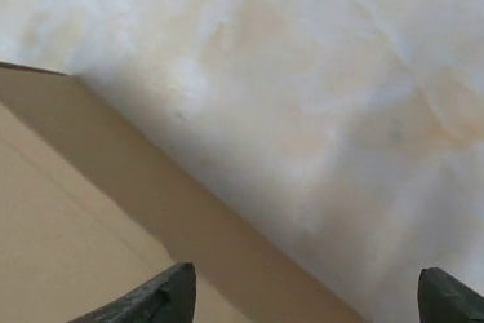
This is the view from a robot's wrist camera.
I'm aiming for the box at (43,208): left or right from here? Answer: left
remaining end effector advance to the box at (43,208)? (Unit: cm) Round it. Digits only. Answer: 4
